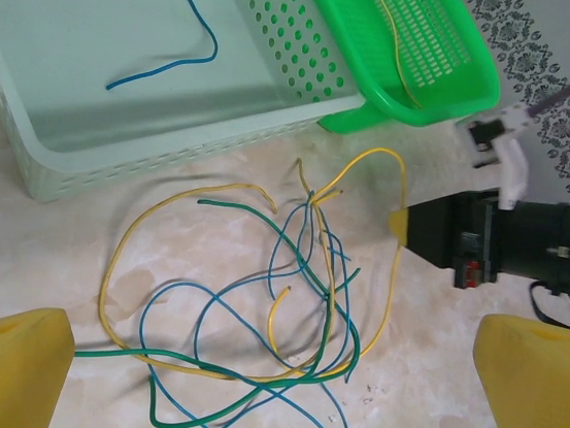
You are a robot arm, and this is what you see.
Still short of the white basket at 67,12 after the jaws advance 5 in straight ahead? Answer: yes
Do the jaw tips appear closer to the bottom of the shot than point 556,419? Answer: No.
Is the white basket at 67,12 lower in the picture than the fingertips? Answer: No.
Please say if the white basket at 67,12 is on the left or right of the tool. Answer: Left for the white basket at 67,12.
